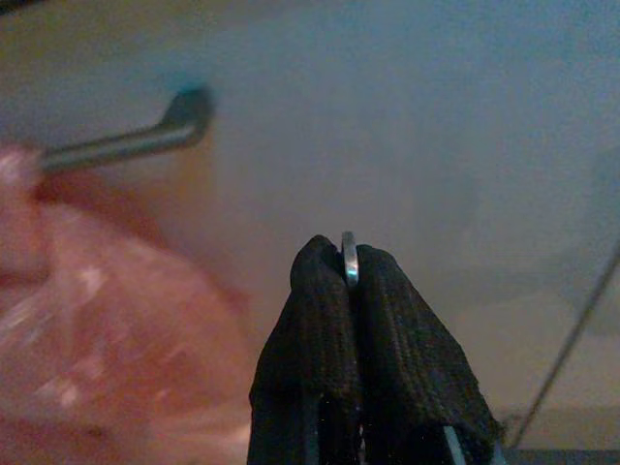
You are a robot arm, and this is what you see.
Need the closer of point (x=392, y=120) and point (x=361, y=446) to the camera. Point (x=361, y=446).
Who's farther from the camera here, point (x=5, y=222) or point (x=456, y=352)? Point (x=5, y=222).
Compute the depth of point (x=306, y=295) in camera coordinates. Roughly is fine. 7 cm.
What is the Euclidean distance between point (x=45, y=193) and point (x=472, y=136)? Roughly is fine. 19 cm.
